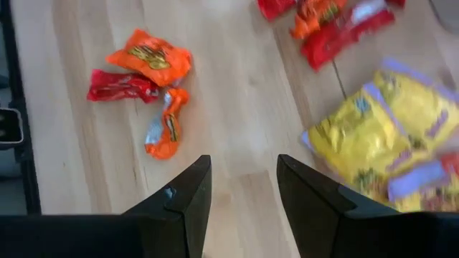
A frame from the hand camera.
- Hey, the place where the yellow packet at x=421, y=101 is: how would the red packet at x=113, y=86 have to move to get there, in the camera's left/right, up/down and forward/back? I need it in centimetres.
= right 27.8, down 2.3, back 6.4
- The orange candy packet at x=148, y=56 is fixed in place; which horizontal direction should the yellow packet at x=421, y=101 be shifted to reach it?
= left
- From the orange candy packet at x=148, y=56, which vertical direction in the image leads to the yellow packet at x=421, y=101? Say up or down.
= down
